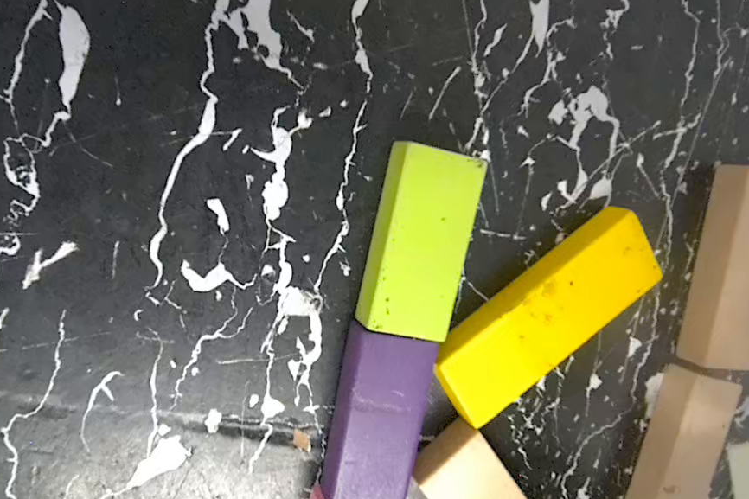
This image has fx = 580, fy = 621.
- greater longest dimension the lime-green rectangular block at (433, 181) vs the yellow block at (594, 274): the yellow block
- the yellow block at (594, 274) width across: 1.3 inches
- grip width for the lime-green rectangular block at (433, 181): 1.3 inches
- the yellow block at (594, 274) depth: 8.4 inches
